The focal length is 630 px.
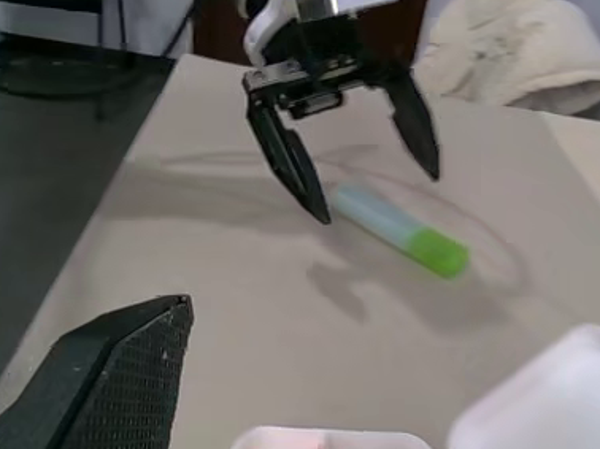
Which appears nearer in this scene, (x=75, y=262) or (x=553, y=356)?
(x=553, y=356)

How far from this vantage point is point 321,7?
292 millimetres

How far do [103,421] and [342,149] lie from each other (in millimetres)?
461

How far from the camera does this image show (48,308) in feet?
1.063

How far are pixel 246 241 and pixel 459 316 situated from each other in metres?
0.137

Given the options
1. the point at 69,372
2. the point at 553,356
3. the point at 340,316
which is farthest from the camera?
the point at 340,316

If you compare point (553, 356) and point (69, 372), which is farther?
point (553, 356)

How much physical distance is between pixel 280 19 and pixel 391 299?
0.541 ft

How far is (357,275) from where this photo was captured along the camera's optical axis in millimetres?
380

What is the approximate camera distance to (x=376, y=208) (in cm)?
42.8

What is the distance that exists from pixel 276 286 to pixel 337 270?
0.042 meters

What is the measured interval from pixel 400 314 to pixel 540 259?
0.438 ft

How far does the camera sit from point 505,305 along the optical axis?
372 mm

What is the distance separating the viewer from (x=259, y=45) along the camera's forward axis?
0.350m

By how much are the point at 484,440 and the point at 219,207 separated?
245 millimetres

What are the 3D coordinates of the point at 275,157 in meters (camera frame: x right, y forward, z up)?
(-0.013, 0.340, 0.035)

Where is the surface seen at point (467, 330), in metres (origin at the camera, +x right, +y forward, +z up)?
(0.096, 0.348, -0.060)

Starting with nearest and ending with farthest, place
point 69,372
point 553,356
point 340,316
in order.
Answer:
point 69,372 → point 553,356 → point 340,316

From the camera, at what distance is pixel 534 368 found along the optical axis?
0.230 meters

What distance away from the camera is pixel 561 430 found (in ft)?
0.683

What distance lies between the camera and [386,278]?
38.1cm

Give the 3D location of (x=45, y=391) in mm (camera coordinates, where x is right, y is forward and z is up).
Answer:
(-28, 69, -18)
